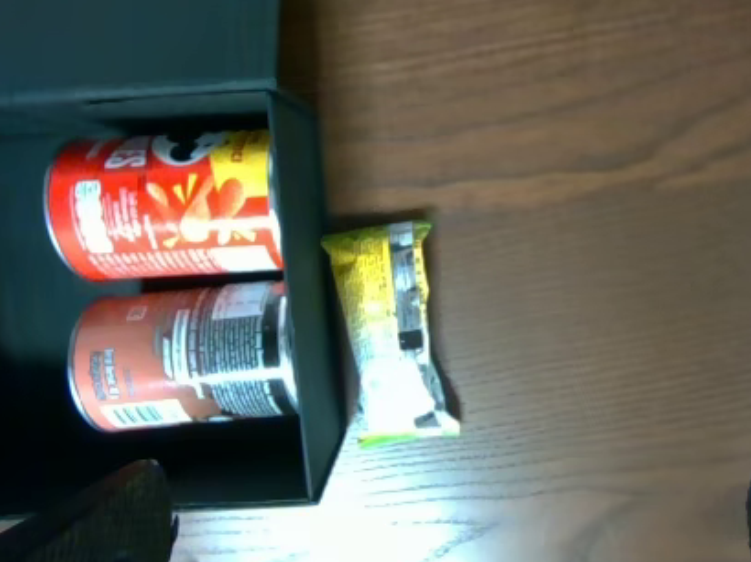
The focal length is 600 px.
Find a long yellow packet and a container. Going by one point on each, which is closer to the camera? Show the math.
Long yellow packet: pixel (376, 253), depth ≈ 30.8 cm
Container: pixel (156, 198), depth ≈ 25.4 cm
Depths: 25.4 < 30.8
Closer: container
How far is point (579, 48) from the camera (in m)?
0.311
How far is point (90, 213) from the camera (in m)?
0.254
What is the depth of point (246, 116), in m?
0.273
